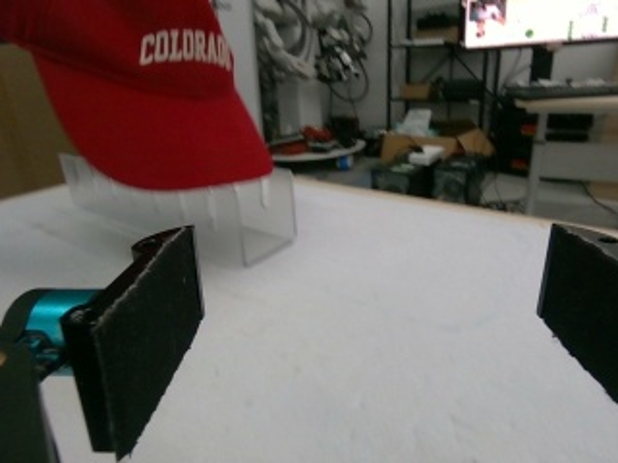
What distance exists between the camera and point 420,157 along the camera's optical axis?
1.747 meters

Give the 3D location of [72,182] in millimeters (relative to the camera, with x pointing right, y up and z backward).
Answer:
(-276, 58, -500)

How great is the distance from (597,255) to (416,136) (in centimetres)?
262.8

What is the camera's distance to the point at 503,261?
331mm

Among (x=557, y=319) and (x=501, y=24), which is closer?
(x=557, y=319)

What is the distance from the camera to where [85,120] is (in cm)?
32.9

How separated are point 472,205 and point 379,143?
1.669 m

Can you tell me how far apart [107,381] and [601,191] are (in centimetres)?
274.4

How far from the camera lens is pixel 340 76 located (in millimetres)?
3205

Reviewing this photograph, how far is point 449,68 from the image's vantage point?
10.408 ft

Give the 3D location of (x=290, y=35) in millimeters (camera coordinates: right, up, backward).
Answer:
(-132, 1442, -3082)

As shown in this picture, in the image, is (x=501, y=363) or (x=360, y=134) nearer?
(x=501, y=363)

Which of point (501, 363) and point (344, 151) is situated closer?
point (501, 363)

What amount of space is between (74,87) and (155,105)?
6.0 cm

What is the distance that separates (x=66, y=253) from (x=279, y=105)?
10.414ft

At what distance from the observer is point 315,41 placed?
3198 millimetres

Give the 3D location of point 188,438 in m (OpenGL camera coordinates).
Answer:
(-0.056, -0.096, -0.195)

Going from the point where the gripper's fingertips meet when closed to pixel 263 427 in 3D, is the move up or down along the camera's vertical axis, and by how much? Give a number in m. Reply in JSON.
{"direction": "down", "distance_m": 0.086}

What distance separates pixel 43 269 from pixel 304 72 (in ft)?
9.718

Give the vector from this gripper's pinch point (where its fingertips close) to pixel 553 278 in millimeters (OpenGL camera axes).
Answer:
(44, -5, 16)

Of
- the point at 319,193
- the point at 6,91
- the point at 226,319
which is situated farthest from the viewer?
the point at 6,91

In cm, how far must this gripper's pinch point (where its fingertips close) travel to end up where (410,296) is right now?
19.5

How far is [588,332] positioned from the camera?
0.084 m

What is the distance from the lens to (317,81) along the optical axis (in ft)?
10.944

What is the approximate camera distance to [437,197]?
175.5 centimetres

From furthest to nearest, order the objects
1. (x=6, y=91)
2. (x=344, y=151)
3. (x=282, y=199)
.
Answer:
(x=344, y=151) → (x=6, y=91) → (x=282, y=199)

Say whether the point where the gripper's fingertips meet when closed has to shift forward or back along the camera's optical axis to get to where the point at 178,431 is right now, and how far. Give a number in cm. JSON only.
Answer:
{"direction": "forward", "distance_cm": 8.8}
